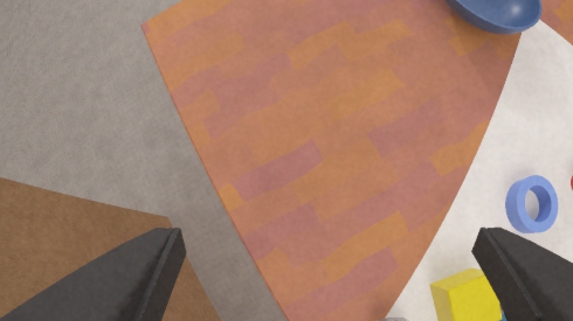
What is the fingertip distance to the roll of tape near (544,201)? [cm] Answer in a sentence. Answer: From the fingertips, the distance to the roll of tape near (544,201) comes to 27 centimeters.
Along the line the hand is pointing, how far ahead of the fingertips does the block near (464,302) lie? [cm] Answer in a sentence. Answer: Depth-wise, along the approach, the block near (464,302) lies in front of the fingers by 7 centimeters.
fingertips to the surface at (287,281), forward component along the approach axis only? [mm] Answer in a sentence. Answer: The forward distance from the fingertips along the tool axis to the surface at (287,281) is 118 millimeters.
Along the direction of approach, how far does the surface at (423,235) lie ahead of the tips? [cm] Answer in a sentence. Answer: The surface at (423,235) lies ahead of the gripper tips, along the gripper axis, by 14 centimeters.
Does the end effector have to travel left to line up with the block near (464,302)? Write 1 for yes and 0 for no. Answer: 0
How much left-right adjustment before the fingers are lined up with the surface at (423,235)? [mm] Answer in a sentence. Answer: The TCP must translate sideways to align with the surface at (423,235), by 93 millimeters to the right.
